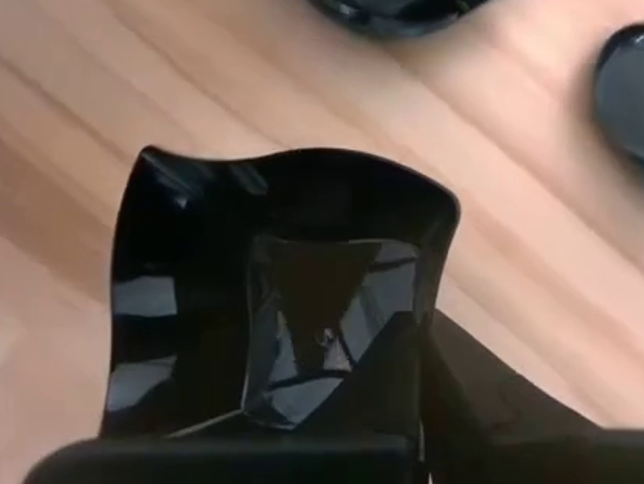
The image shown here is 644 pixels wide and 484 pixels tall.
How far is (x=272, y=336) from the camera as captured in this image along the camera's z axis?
0.486ft

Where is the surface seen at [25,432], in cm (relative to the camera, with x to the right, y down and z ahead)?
(-10.5, 6.8, 18.7)

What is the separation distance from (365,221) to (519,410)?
9.0 cm

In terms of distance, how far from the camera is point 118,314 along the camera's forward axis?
163 millimetres

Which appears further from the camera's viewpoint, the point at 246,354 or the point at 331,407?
the point at 246,354

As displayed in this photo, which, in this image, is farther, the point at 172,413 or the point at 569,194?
the point at 569,194

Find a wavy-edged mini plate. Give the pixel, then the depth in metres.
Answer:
(272, 299), 0.150 metres

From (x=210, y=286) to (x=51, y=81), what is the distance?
0.344 feet

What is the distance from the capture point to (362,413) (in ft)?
0.20

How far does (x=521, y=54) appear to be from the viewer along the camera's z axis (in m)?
0.18

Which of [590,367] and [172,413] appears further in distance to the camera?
[590,367]

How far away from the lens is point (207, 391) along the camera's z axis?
152mm

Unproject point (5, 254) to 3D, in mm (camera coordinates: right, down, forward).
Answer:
(-113, 4, 191)

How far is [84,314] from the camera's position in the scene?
7.40 inches

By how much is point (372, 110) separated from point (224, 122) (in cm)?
5.5

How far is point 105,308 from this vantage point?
18.7 cm

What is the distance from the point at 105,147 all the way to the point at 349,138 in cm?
8.9

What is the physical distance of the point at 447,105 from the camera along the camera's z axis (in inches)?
7.21
